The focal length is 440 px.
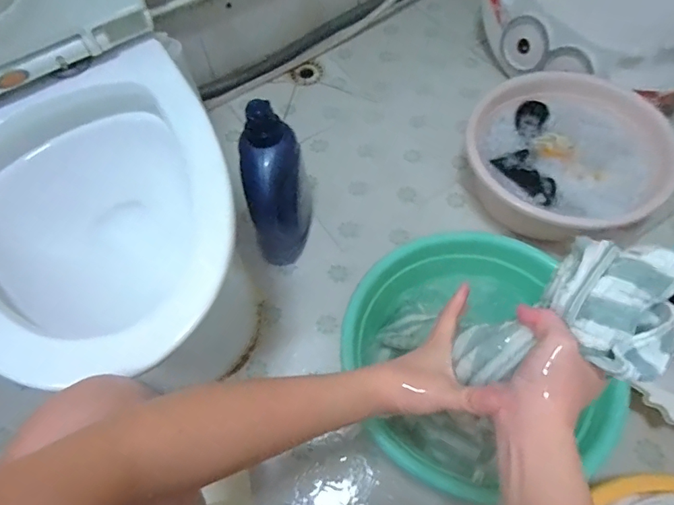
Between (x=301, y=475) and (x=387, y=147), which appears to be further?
(x=387, y=147)

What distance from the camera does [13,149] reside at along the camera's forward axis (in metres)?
0.574

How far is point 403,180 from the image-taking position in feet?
3.171

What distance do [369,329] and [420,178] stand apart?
39.3cm

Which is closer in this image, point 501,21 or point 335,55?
point 501,21

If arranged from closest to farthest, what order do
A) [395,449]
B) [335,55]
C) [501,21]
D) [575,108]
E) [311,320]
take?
1. [395,449]
2. [311,320]
3. [575,108]
4. [501,21]
5. [335,55]

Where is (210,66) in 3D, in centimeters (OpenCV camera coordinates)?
(-31.0, -45.7, 106.5)

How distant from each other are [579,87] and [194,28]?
2.670 ft

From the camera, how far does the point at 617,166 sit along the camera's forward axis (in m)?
0.836

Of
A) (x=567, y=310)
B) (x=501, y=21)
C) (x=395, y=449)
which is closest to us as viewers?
(x=567, y=310)

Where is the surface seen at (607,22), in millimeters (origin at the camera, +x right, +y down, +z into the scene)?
(511, -436, 870)

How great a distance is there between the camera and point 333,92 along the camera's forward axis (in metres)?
1.115

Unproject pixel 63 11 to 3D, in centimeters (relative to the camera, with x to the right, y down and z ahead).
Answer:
(-35.6, -31.5, 55.4)

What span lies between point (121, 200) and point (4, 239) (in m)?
0.161

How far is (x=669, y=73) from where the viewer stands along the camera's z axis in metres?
0.811

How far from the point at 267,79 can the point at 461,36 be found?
0.512m

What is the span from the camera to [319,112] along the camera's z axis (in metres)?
1.074

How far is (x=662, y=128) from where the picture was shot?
832mm

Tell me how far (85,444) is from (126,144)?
0.498 metres

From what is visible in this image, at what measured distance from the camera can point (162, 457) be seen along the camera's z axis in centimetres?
27.7

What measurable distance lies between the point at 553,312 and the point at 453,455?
1.131 feet

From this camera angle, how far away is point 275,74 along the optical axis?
3.703 ft
